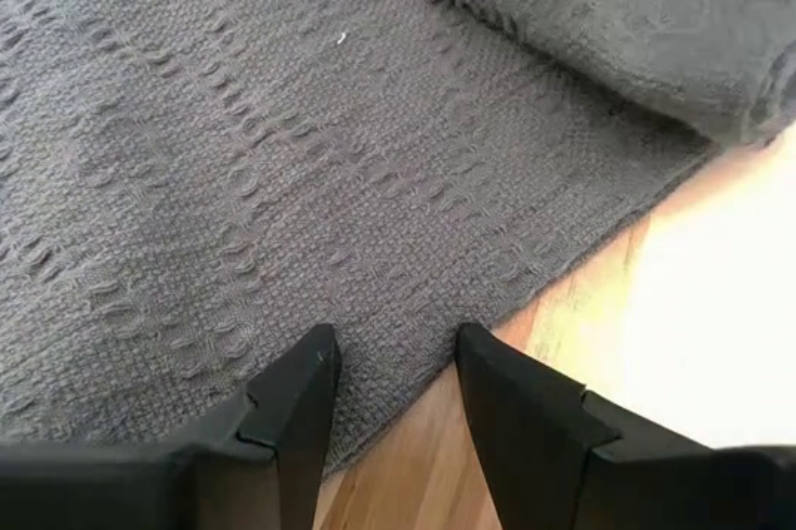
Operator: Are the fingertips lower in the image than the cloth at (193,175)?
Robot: Yes.
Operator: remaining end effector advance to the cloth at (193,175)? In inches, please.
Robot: Approx. 0.8 in.
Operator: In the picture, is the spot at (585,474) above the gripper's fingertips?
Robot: No.
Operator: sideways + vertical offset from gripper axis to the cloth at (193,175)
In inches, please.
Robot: Left by 2.0 in and up by 1.5 in.
